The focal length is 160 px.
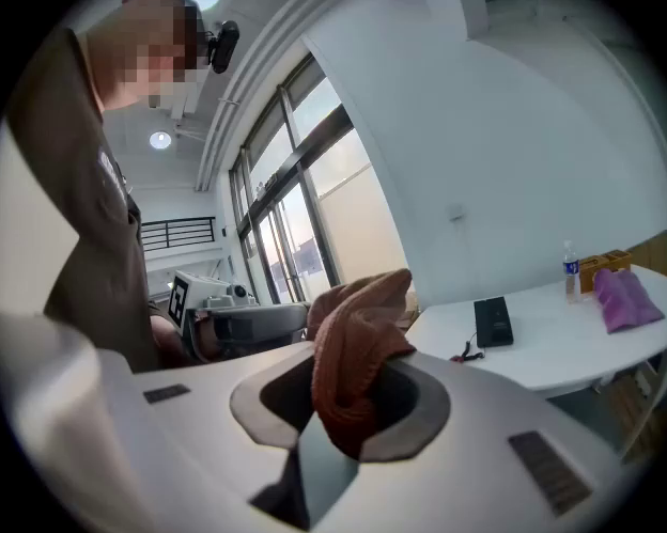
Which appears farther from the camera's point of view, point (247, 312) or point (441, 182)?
point (441, 182)

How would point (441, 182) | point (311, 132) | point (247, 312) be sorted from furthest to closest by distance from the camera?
point (311, 132), point (441, 182), point (247, 312)

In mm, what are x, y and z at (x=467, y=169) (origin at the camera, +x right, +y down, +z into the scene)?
(735, -534, 640)

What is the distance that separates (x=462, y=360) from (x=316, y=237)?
1685 mm

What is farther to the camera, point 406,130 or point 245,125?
point 245,125

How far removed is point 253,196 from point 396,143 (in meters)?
2.879

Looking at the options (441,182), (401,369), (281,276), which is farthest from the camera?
(281,276)

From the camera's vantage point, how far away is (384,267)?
1.422 meters

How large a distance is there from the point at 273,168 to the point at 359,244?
208.6 centimetres

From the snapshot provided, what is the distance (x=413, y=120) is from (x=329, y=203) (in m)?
1.139

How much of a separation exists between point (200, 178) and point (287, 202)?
372.3 centimetres

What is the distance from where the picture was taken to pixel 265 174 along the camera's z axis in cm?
254.6

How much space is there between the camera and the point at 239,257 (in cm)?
333.1

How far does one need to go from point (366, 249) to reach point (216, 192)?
15.101ft

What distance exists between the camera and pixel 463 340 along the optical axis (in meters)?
0.453

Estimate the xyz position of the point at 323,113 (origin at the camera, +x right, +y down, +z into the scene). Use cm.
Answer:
(-14.0, -186.8, 151.9)

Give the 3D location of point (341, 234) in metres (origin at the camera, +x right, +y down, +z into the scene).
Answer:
(0.084, -0.339, 1.678)

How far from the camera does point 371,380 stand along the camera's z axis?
3.00 inches

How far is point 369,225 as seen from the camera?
4.756ft

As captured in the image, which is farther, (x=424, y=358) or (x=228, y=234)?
(x=228, y=234)

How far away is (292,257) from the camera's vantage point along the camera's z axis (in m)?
2.258

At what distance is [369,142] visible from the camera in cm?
96.2

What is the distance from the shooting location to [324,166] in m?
1.692
